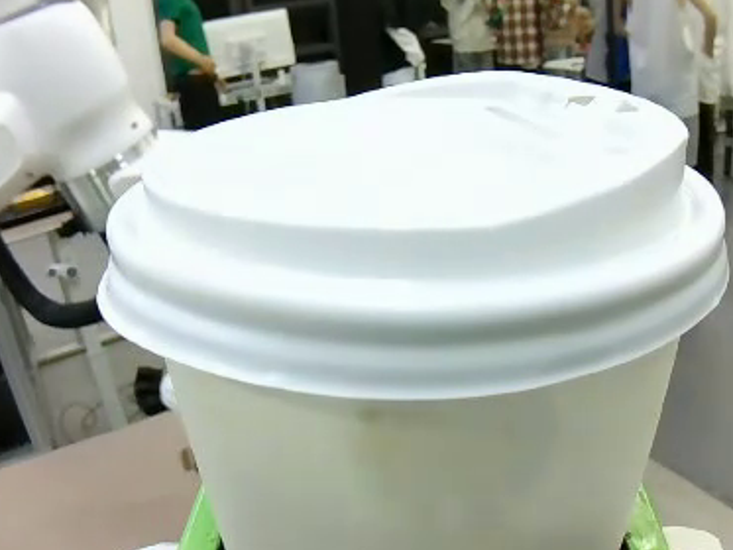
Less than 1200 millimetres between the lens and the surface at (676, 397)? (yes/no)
no
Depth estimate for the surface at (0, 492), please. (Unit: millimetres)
833 millimetres.
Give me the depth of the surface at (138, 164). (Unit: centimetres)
The camera is 50.3 centimetres from the surface at (138, 164).
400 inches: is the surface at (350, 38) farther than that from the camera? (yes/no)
no
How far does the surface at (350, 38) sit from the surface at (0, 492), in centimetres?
Estimated: 627.1 centimetres.
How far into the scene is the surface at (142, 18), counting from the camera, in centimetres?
The surface at (142, 18) sits about 585.2 centimetres away.
